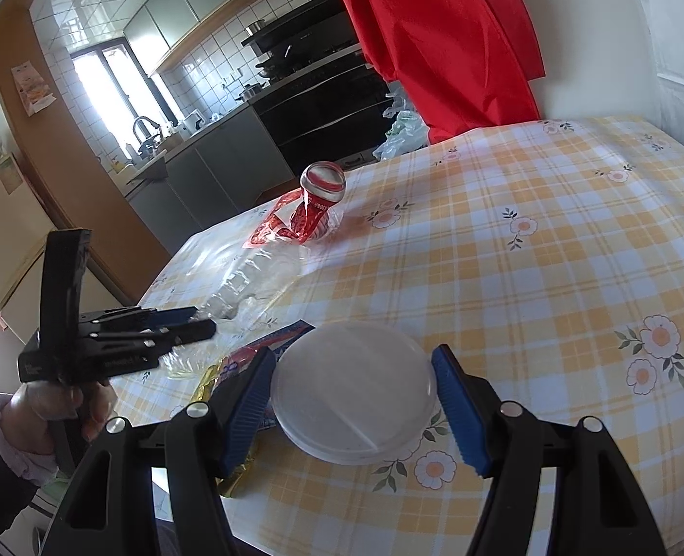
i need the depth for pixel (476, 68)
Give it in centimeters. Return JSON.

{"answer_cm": 35.6}

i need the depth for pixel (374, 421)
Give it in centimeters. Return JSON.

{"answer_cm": 10.1}

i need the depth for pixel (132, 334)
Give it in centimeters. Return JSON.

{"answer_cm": 18.0}

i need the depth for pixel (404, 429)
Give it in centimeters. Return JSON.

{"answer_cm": 9.9}

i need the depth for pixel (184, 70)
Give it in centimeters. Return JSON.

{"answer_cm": 207.5}

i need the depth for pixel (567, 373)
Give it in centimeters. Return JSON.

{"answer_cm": 15.1}

